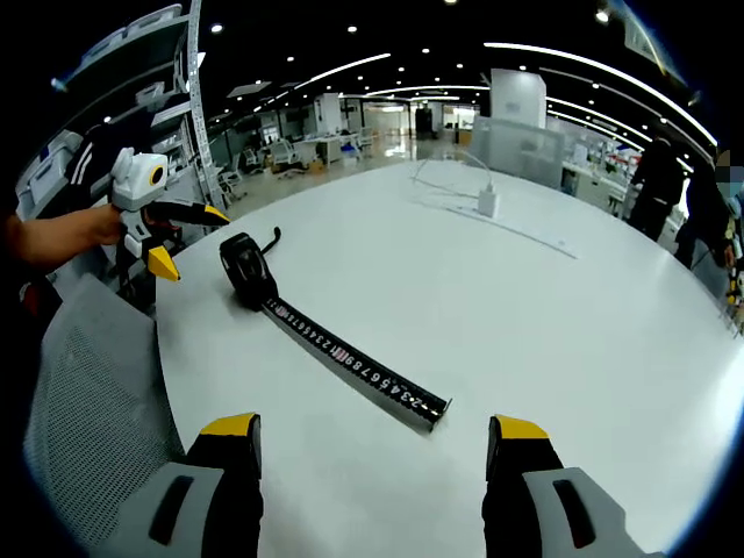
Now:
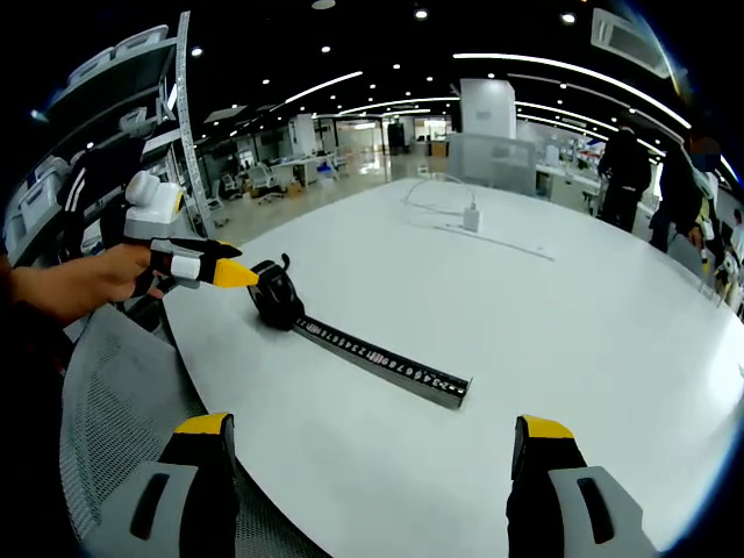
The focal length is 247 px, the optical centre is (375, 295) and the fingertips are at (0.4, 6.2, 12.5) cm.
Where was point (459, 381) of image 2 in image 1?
[435, 399]
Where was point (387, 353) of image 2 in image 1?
[353, 351]
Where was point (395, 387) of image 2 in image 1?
[357, 393]
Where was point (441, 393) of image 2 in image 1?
[409, 412]
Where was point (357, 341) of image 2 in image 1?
[323, 331]
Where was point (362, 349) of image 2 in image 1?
[326, 342]
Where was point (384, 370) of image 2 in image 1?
[346, 371]
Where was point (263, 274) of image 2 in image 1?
[234, 247]
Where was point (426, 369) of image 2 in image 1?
[396, 377]
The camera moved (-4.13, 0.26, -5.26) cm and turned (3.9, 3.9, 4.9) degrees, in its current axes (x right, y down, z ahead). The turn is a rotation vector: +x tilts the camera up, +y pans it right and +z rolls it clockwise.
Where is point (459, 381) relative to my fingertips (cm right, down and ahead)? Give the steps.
Same point in image 1: (435, 399)
Lens distortion: small
Corrected for the turn = (435, 399) rotated by (-3.9, -3.9, -4.9) degrees = (428, 413)
Shift in y = 413 - 381 = 32 px
Pixels from centre = 413 - 295 = 118 px
Depth = (focal length * move down - pixels from centre * move ahead) / shift = (247 * 0.26 - 118 * (-5.26)) / 32 = (64.22 - (-620.68)) / 32 = 684.9 / 32 = 21.4 cm
Right of the camera ≈ 7.9 cm
Down from the camera ≈ 8.2 cm
From the fingertips = (right, down, depth) - fingertips = (7.9, 8.2, 21.4) - (0.4, 6.2, 12.5) = (7.5, 2.0, 8.9) cm
Would closing now pinch that exact spot? no
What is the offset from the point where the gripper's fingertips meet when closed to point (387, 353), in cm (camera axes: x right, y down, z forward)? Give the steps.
Same point in image 1: (353, 351)
Lens distortion: small
Corrected for the turn = (353, 351) rotated by (-3.9, -3.9, -4.9) degrees = (341, 372)
Shift in x = 341 - 387 = -46 px
Pixels from centre = 341 - 375 = -34 px
Depth = (focal length * move right - pixels from centre * move ahead) / shift = (247 * (-4.13) - (-34) * (-5.26)) / (-46) = (-1020.11 - 178.84) / (-46) = -1198.95 / (-46) = 26.1 cm
Right of the camera ≈ 1.3 cm
Down from the camera ≈ 6.3 cm
From the fingertips = (right, down, depth) - fingertips = (1.3, 6.3, 26.1) - (0.4, 6.2, 12.5) = (0.9, 0.1, 13.6) cm
Would closing now pinch that exact spot? no
